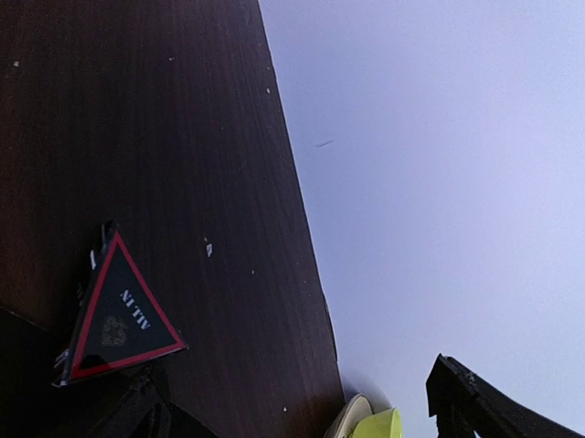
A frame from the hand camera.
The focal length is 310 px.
**need distance the surface at column 495, row 381 to the surface at column 371, row 184
(Unit: meters) No need to be exact.**
0.27

**Estimate how far from the lens the surface at column 263, row 277 is. (Unit: meters) No need to be exact.**
0.23

**Tell me how far into the scene the surface at column 169, row 319 sits, measured from the camera. (Unit: meters) No need to be exact.**
0.12

**what depth is the surface at column 495, row 381 at
(Unit: meters) No need to be exact.**
0.27

**What's the spatial distance between the surface at column 164, row 222 and the surface at column 317, row 121? (Unit: meters) No need to be exact.**
0.24

